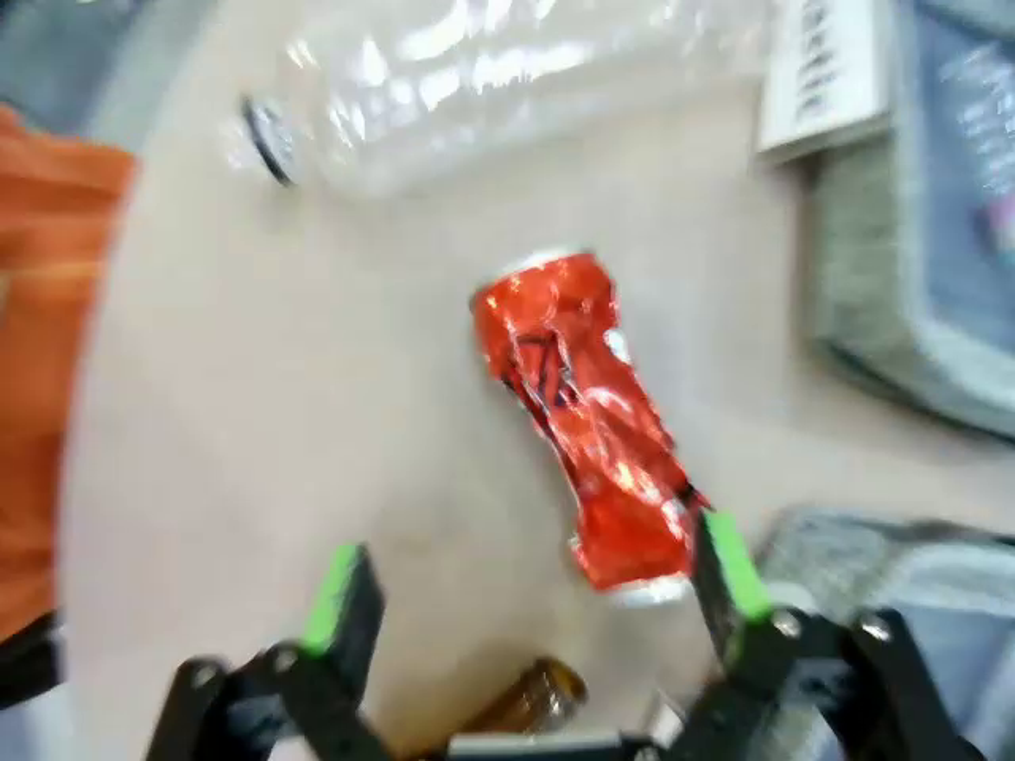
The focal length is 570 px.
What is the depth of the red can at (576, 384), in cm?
19.4
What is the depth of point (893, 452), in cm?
22.9
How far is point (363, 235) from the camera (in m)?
0.242
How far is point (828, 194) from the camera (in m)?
0.212
